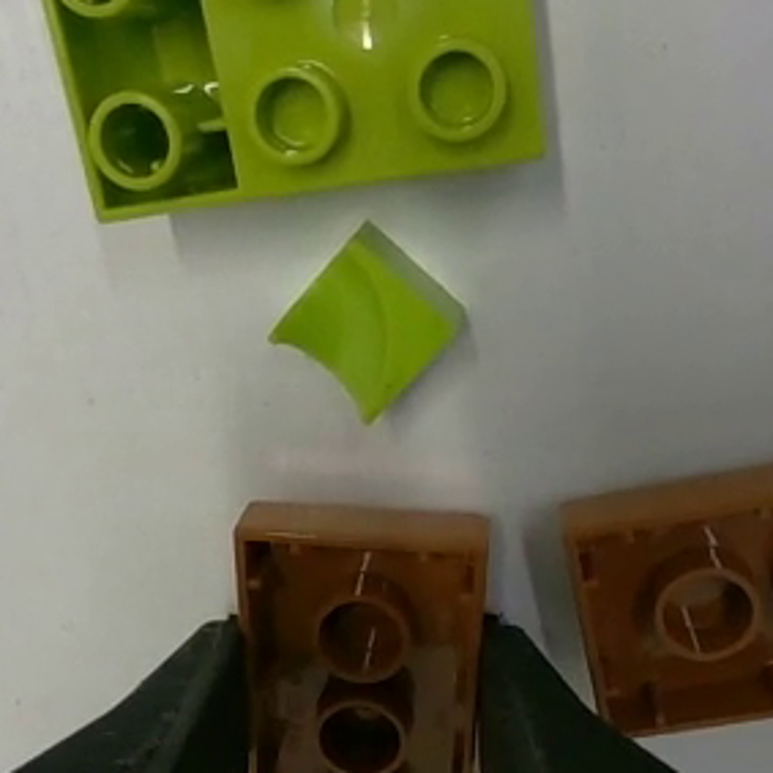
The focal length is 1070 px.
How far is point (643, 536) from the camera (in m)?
0.132
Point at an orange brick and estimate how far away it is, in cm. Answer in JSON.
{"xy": [361, 738], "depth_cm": 14.5}
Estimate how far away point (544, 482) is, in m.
0.140
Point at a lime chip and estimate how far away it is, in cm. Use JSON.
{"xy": [370, 320], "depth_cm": 12.3}
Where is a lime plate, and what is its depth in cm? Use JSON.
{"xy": [282, 34], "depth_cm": 10.3}
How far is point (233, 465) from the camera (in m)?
0.142
